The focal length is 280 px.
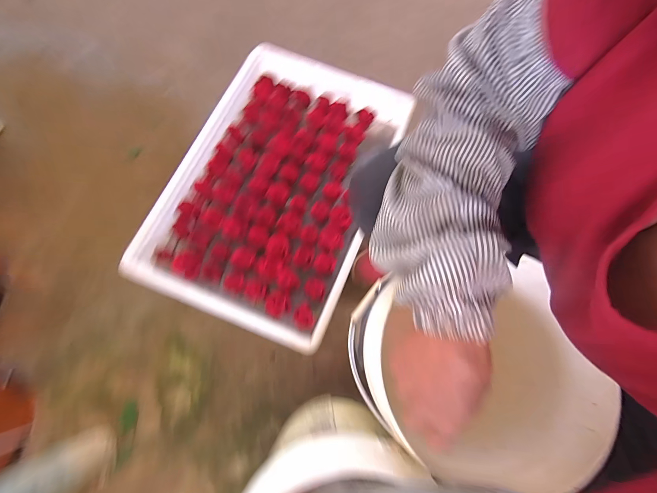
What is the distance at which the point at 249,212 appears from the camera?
637 mm

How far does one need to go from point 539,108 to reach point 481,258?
14.0cm

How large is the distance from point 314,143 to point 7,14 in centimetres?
115.9

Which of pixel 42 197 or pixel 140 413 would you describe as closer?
pixel 140 413

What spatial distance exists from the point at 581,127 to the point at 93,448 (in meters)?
0.900

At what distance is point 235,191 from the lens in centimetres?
65.2

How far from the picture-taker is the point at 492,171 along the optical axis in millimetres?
243

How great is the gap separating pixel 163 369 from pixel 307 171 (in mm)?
578

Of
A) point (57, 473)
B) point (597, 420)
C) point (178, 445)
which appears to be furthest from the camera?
point (178, 445)

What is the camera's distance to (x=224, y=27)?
1.077 m

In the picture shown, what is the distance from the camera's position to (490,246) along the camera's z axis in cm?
21.7

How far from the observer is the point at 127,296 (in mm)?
683

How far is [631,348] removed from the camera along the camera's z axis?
0.622ft

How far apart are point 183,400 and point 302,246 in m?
0.445

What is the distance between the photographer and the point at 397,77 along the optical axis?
1019 mm

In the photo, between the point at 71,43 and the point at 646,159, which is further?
the point at 71,43

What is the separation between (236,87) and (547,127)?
0.712 m

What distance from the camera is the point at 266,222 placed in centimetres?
65.0

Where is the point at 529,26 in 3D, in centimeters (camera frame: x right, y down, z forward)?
(14.7, -16.1, 20.6)

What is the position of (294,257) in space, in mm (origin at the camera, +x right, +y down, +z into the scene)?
(-75, 24, 618)

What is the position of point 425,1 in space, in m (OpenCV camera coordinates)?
(0.356, -0.894, 1.027)

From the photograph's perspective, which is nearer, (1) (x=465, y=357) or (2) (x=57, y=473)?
(1) (x=465, y=357)

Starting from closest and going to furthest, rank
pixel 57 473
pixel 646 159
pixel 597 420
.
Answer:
1. pixel 646 159
2. pixel 597 420
3. pixel 57 473
